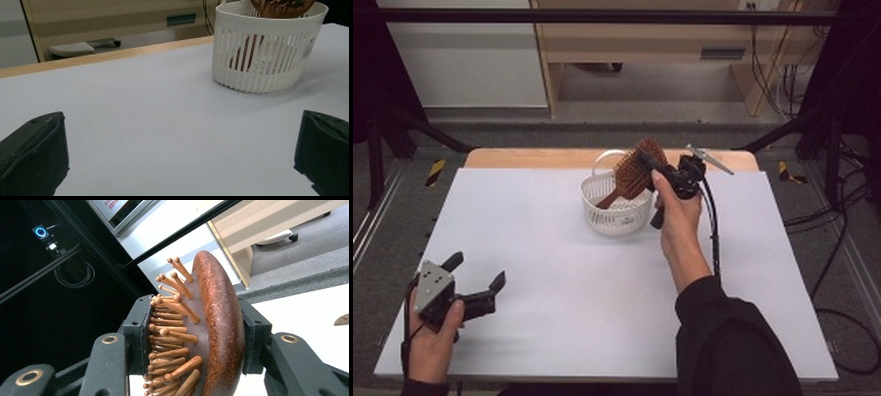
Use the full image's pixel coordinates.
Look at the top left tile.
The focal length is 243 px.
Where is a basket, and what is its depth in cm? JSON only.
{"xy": [266, 50], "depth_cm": 28.7}
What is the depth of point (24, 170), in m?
0.066
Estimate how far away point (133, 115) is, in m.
0.293
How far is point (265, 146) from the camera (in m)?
0.243
